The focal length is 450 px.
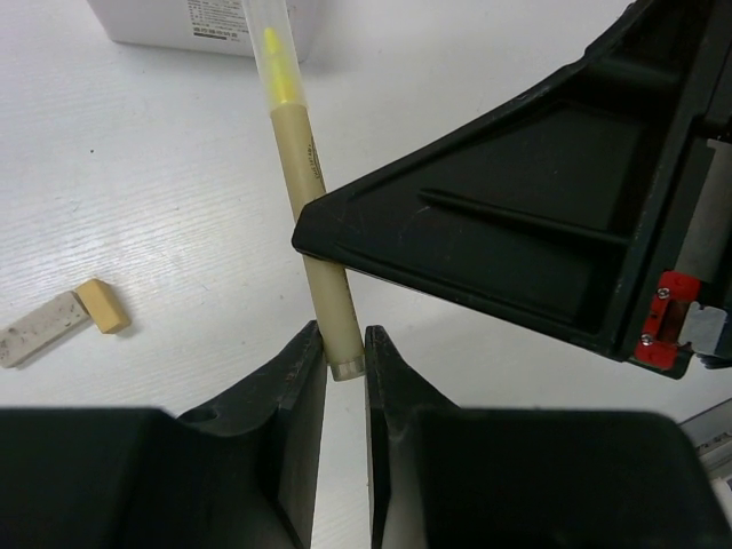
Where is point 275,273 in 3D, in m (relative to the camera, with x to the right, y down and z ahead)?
(-0.059, -0.005, 0.308)

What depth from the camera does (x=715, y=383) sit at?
14.32 inches

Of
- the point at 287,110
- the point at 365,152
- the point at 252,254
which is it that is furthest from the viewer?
the point at 365,152

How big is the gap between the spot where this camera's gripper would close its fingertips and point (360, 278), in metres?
0.172

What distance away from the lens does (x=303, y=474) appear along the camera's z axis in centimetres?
9.2

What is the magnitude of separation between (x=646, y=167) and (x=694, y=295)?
0.098 ft

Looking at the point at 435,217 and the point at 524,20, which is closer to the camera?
the point at 435,217

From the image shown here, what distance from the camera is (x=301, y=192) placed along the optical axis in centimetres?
12.6

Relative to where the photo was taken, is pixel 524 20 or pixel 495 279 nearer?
pixel 495 279

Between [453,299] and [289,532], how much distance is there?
0.059 m

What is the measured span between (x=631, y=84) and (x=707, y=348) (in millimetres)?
58

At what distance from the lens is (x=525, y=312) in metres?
0.097

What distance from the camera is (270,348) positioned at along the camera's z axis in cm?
30.0

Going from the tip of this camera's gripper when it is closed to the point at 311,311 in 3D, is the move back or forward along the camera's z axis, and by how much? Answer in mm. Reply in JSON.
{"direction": "forward", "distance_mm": 160}

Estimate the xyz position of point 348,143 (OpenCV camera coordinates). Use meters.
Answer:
(-0.010, -0.103, 0.333)

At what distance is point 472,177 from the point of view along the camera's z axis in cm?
11.0

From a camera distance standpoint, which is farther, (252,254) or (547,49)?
(547,49)

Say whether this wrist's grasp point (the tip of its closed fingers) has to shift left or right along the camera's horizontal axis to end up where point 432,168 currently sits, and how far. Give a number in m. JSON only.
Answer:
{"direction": "right", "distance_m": 0.024}

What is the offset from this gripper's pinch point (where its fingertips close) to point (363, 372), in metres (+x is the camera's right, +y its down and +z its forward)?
(0.006, 0.008, -0.025)

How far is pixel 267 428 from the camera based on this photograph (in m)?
0.063

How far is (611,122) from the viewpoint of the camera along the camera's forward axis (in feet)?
0.340

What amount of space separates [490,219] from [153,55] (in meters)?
0.311

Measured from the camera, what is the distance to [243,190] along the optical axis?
313 millimetres

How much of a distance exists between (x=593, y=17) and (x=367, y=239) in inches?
16.38

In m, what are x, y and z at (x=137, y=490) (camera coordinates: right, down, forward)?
(-0.016, 0.015, 0.032)

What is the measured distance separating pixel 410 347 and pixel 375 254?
214mm

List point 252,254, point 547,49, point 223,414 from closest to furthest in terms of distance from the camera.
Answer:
point 223,414 → point 252,254 → point 547,49
